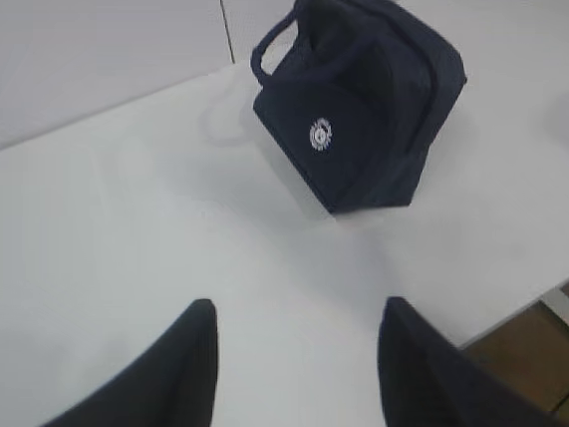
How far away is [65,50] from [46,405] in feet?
1.451

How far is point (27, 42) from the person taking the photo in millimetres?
622

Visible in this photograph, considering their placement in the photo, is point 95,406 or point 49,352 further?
point 49,352

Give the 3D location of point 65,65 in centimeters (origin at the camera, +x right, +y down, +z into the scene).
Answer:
(-29.6, -20.0, 66.6)

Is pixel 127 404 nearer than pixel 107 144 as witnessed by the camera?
Yes

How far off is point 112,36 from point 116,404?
68.5 cm

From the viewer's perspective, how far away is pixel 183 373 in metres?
0.088

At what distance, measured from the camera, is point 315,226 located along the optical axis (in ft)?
1.817

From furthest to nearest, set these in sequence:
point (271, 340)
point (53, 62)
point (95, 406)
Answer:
point (53, 62), point (271, 340), point (95, 406)

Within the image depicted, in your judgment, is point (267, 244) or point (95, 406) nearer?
point (95, 406)

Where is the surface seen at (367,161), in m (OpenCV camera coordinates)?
(0.080, -0.051, 0.473)

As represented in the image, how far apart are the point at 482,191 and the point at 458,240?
3.09 inches

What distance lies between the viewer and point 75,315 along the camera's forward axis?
0.514 m

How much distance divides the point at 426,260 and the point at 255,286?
0.180 meters

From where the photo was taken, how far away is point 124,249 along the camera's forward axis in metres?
0.560

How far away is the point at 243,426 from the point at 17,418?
207mm

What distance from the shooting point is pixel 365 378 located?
44.5 centimetres

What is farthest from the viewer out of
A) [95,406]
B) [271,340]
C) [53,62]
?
[53,62]

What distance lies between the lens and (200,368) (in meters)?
0.100

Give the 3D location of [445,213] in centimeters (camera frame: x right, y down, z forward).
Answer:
(18.0, 0.0, 54.8)

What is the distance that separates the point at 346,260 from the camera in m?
0.522

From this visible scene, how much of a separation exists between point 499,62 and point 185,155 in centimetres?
46.5

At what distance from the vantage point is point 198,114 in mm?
699
